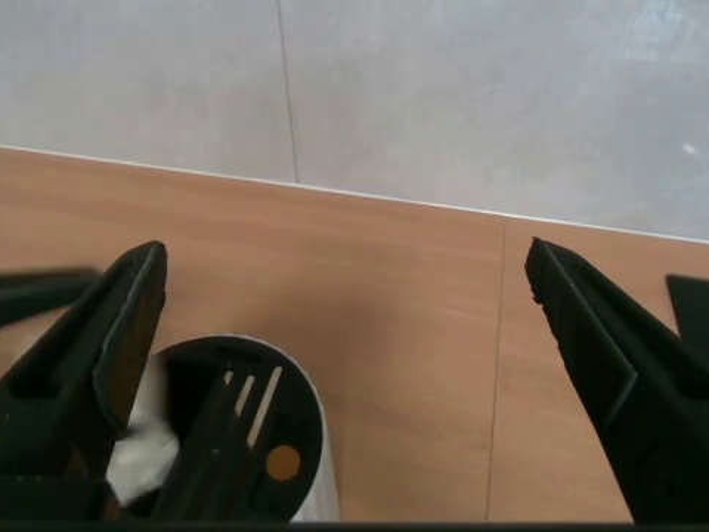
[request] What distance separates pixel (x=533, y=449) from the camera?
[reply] Approximately 0.491 m.
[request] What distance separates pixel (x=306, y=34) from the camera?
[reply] Approximately 0.580 m.
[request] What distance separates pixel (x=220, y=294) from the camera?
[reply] Approximately 0.646 m.
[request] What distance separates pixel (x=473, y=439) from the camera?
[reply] Approximately 0.498 m.
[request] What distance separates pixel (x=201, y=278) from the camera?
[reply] Approximately 0.667 m.
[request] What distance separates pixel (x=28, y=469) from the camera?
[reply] Approximately 0.062 m.
